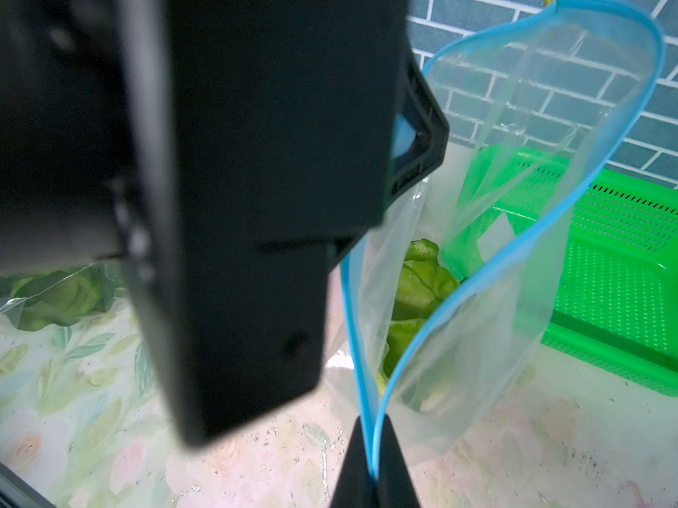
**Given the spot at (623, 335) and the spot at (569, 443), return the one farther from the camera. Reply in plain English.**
As for the spot at (623, 335) and the spot at (569, 443), the farther away is the spot at (623, 335).

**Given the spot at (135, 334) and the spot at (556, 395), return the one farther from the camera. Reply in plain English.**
As for the spot at (135, 334) and the spot at (556, 395), the farther away is the spot at (135, 334).

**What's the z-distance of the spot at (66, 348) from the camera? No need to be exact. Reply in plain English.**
The distance from the camera to the spot at (66, 348) is 16 inches.

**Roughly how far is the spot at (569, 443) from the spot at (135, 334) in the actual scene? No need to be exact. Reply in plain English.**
The real-world distance between the spot at (569, 443) and the spot at (135, 334) is approximately 22 inches.

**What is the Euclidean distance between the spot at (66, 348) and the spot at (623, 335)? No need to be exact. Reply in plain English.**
The estimated distance from the spot at (623, 335) to the spot at (66, 348) is 29 inches.

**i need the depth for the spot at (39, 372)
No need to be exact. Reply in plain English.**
As far as I can tell, the spot at (39, 372) is 15 inches from the camera.

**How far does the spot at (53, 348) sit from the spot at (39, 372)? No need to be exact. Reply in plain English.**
The actual distance between the spot at (39, 372) and the spot at (53, 348) is close to 1 inch.

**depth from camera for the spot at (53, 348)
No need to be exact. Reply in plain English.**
Along the camera's viewing axis, the spot at (53, 348) is 16 inches out.

